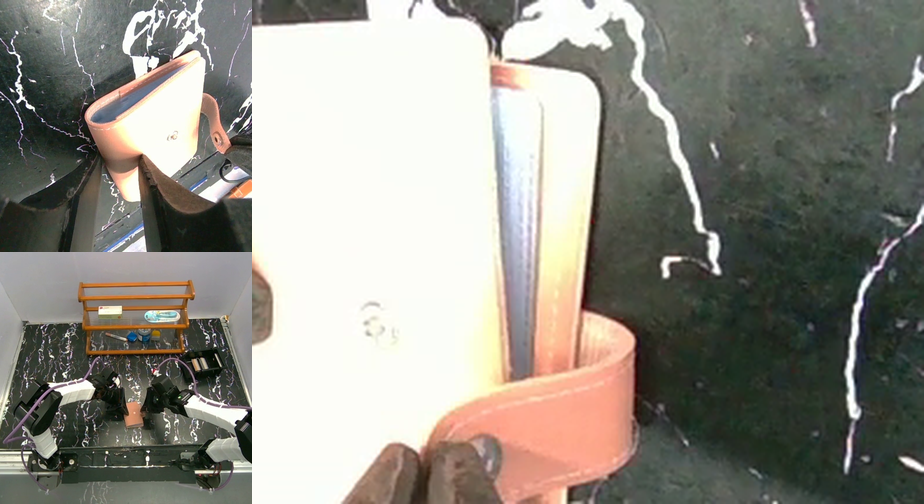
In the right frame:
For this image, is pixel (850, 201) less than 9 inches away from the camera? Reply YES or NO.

YES

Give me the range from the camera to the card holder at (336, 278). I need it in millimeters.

174 millimeters

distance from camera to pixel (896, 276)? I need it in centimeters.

15.6 centimeters

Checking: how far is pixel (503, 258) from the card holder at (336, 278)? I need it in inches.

1.2 inches

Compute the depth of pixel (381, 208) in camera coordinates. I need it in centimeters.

16.6 centimeters

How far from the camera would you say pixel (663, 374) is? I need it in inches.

6.9 inches

